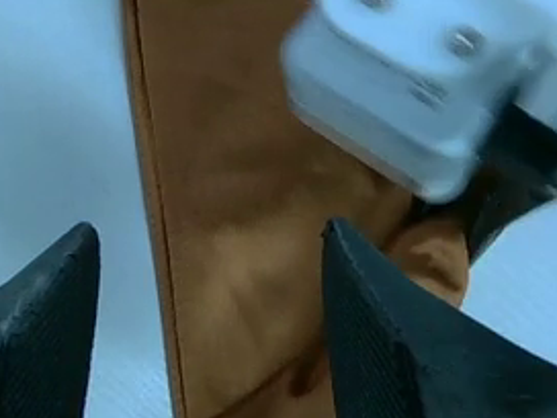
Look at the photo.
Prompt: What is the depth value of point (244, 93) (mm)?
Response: 314 mm

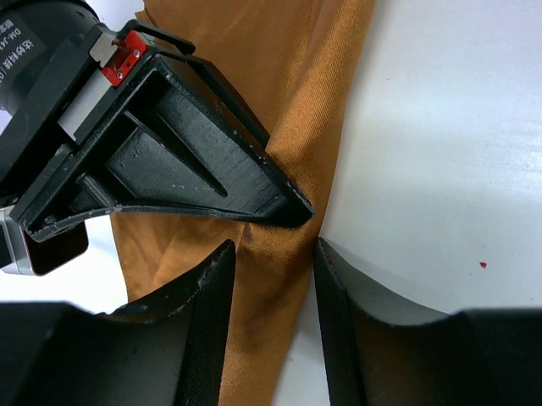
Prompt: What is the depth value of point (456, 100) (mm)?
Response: 120 mm

